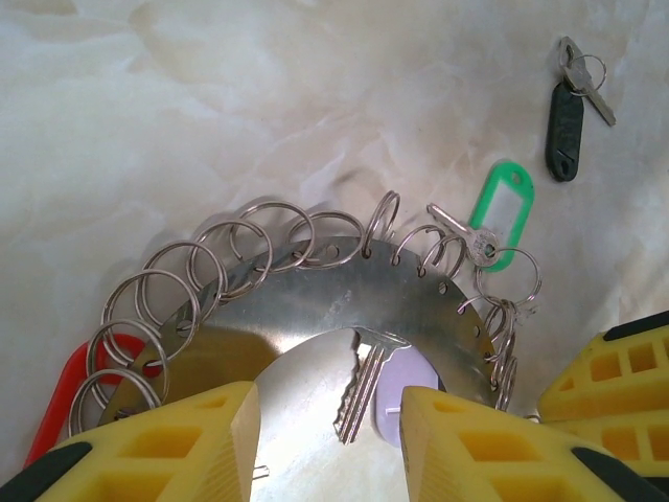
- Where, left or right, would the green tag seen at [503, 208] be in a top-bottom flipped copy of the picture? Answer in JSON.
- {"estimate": "right"}
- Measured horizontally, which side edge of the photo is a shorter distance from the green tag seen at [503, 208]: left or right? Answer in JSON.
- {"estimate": "right"}
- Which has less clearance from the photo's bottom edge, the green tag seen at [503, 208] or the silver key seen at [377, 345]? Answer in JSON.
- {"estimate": "the silver key"}
